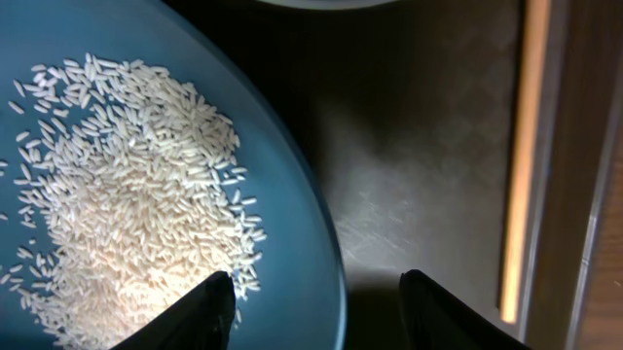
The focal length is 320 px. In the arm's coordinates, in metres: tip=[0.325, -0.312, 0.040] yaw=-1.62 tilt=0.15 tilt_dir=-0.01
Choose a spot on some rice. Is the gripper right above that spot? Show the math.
Rice: pixel (148, 231)
Going straight down, the gripper lands at: (311, 239)
Offset right in the picture ~ -0.068 m
Offset up in the picture ~ -0.001 m
Picture right, in the arm's axes = (cos(yaw), sin(yaw)) = (cos(-1.62), sin(-1.62)) = (-0.049, -0.999)
Picture up, in the arm's axes = (-sin(yaw), cos(yaw)) = (0.999, -0.049)
Move = offset right * picture right + offset up * picture up = -0.068 * (-0.049, -0.999) + (-0.001) * (0.999, -0.049) = (0.002, 0.068) m
Target = tip + move = (0.325, -0.312) + (0.002, 0.068) = (0.327, -0.244) m
Length of the move = sqrt(0.002**2 + 0.068**2) = 0.068 m
Lined up (within 0.02 m)? 0.068 >= 0.02, so no
